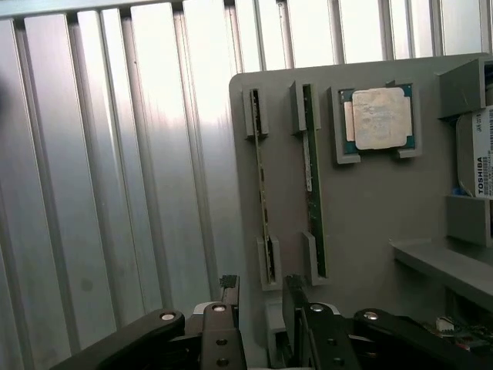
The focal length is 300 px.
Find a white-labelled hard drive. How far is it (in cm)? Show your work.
Position in the image: (476, 153)
Opposite edges: (474, 112), (474, 196)
Apparent size = 196 - 112 = 84 px
Physical size ≈ 6.0 cm
Depth = focal length × physical size / apparent size = 300 × 6.0 / 84 = 21.4 cm
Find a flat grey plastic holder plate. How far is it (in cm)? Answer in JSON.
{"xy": [370, 223], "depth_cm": 23.8}
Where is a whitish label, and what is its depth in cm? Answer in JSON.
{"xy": [307, 163], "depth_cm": 22.5}
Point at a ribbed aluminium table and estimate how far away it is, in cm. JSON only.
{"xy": [116, 193], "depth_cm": 24.0}
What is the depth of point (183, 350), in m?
0.097
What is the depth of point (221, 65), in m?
0.236
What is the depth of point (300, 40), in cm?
23.6
